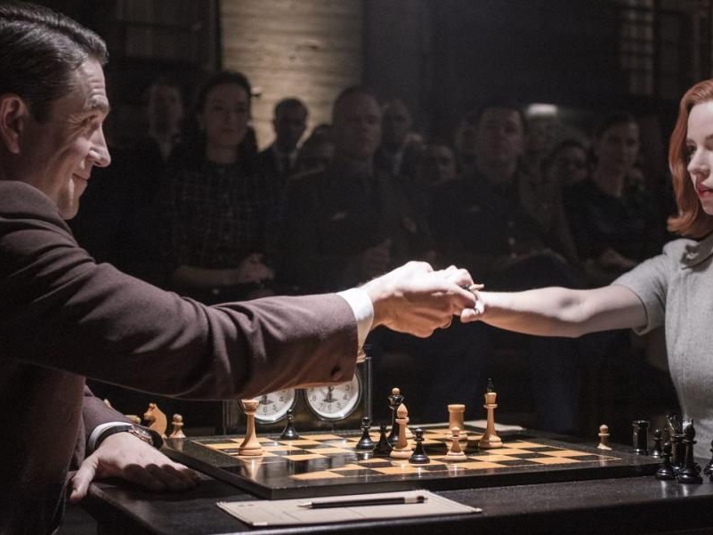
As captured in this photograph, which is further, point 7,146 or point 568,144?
point 568,144

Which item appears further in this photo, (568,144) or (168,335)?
(568,144)

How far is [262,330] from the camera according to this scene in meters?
1.75

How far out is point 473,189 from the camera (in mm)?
5448

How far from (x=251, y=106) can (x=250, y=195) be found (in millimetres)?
484

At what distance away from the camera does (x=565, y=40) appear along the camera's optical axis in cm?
607

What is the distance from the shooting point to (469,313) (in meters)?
2.38

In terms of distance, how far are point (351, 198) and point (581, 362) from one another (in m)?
1.46

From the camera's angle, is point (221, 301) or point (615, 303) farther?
point (221, 301)

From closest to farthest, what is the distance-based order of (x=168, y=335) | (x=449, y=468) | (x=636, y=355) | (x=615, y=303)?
(x=168, y=335) < (x=449, y=468) < (x=615, y=303) < (x=636, y=355)

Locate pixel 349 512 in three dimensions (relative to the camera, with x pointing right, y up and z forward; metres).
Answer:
(-0.01, -0.38, 1.64)

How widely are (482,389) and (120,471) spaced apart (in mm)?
3350

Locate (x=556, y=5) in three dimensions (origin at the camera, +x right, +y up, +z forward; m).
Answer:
(1.17, 1.53, 6.08)

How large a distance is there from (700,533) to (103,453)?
1142 millimetres

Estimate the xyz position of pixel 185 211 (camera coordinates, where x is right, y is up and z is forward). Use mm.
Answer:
(-780, 256, 4800)

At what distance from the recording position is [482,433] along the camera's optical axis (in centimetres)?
250

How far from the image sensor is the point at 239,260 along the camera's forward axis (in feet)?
15.9

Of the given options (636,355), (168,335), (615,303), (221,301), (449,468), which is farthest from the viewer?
(636,355)

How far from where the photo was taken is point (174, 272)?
4.76m

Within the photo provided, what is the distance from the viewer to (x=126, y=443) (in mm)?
2095

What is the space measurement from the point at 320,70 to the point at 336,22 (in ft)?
0.90

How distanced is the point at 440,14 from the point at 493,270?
1.43 m

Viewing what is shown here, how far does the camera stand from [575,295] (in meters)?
2.69
